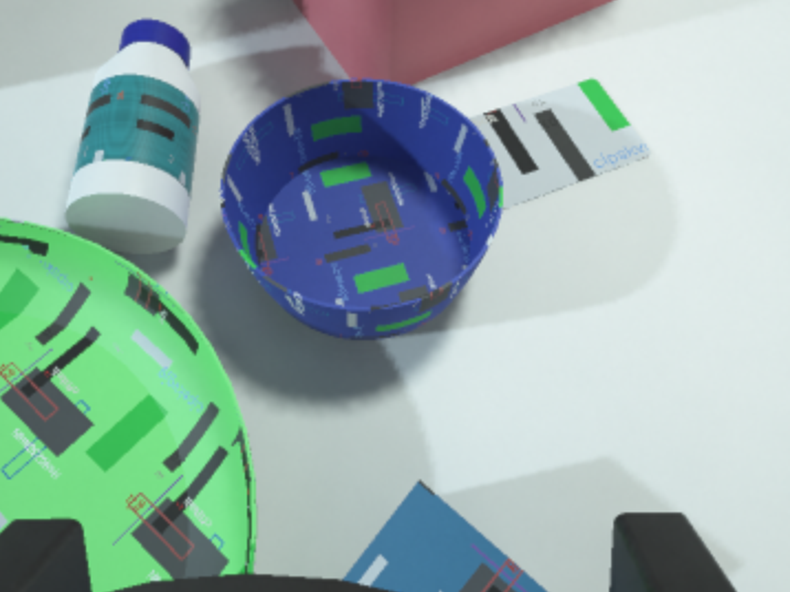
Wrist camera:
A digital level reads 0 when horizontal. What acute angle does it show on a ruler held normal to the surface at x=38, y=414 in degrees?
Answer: about 90°
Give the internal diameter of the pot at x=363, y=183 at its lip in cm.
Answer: about 10.4 cm
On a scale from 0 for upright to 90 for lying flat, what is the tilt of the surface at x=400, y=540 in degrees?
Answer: about 63°
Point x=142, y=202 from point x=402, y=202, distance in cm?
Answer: about 10.8 cm
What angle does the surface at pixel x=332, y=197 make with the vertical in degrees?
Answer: about 90°
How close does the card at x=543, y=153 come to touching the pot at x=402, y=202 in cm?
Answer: about 1.4 cm
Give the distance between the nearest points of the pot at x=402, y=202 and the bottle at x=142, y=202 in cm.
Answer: about 2.0 cm
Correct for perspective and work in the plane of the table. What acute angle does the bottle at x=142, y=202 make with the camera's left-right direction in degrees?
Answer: about 88°
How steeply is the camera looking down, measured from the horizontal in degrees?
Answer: about 63°
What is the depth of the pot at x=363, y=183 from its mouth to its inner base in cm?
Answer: about 4.0 cm
